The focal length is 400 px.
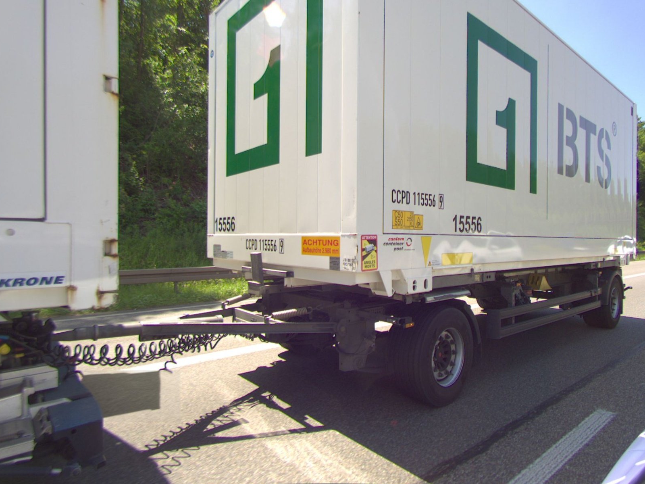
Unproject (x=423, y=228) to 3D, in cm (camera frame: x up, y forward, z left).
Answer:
(11, 326, -83)

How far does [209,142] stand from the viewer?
2077 mm

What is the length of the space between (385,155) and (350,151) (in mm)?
368

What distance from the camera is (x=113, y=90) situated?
181cm

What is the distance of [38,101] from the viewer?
164 centimetres

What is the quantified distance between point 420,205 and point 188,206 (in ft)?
6.11

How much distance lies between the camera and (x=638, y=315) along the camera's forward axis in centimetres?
786

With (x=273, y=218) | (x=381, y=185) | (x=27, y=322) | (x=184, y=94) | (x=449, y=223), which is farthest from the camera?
(x=27, y=322)

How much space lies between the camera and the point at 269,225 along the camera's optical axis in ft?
14.0

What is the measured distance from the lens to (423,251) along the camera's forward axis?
3275mm

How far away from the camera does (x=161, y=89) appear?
194 centimetres

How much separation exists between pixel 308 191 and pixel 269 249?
2.89 ft

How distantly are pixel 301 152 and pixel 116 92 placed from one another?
210 centimetres

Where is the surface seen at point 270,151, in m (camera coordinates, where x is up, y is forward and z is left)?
(0.92, 4.26, 0.55)

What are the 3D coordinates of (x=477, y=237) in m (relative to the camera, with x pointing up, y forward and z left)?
(0.04, 3.81, -1.49)

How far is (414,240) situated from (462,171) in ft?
3.03

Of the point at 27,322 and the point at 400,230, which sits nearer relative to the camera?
the point at 400,230

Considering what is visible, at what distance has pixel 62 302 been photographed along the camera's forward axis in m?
7.78

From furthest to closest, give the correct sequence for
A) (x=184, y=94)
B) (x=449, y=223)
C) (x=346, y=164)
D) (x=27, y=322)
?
(x=27, y=322), (x=449, y=223), (x=346, y=164), (x=184, y=94)

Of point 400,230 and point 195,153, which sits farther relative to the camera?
point 400,230

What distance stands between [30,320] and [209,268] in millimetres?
6837

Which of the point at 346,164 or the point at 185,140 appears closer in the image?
the point at 185,140

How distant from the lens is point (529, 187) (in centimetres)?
449
